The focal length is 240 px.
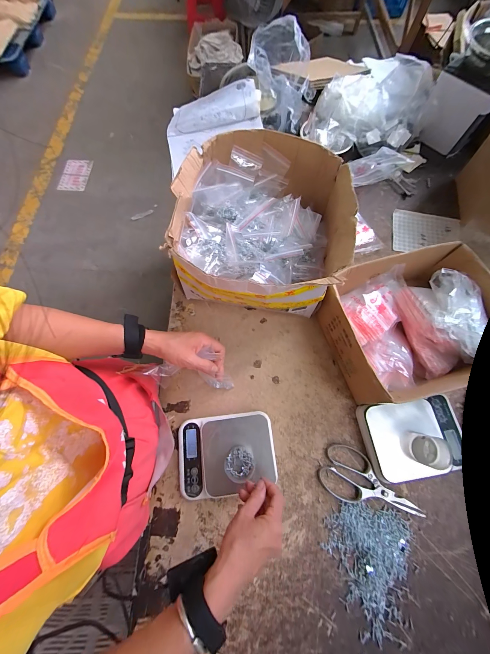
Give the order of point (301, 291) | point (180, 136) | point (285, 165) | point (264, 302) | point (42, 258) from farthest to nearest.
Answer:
point (42, 258) → point (180, 136) → point (285, 165) → point (264, 302) → point (301, 291)

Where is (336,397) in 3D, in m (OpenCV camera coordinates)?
(0.204, 0.158, 0.534)

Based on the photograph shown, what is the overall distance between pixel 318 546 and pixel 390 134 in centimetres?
106.7

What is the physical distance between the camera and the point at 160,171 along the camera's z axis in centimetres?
217.9

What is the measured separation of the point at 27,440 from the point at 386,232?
2.743 feet

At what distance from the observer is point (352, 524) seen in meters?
0.46

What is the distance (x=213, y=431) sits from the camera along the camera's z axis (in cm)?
48.2

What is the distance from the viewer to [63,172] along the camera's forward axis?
197.3 cm

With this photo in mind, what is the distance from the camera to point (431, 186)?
722 millimetres

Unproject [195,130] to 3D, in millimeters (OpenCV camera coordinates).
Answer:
(-162, -638, 777)

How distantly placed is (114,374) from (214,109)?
87.4 cm

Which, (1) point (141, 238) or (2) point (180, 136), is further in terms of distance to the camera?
(1) point (141, 238)

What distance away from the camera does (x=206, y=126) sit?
0.77 m

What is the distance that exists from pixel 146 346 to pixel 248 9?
976 millimetres

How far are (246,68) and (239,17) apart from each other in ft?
0.57

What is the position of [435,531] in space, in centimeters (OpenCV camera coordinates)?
(36.7, 39.4, 46.2)

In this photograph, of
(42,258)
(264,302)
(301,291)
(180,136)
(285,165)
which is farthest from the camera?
(42,258)

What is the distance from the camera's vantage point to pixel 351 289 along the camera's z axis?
54.6 centimetres

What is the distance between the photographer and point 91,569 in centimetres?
23.5

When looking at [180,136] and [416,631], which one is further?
[180,136]

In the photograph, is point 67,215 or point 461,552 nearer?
point 461,552

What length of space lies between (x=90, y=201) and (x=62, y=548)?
2.33 meters

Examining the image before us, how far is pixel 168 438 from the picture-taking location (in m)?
0.48
